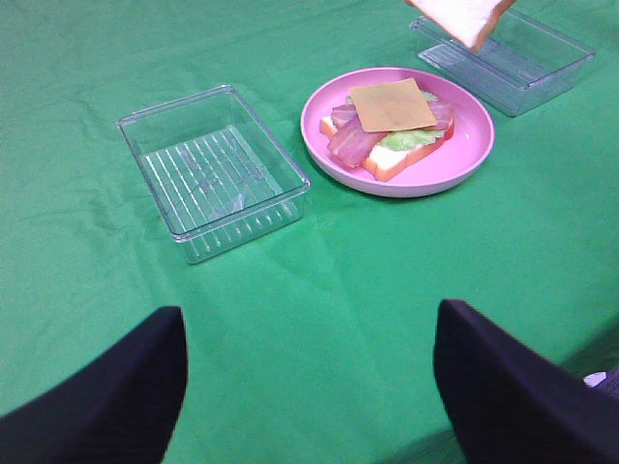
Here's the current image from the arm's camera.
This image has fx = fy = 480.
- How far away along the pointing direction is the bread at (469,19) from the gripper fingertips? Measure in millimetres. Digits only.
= 381
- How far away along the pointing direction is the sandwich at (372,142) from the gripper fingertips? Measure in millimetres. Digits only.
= 401
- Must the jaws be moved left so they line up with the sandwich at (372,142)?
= No
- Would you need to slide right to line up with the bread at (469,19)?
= Yes
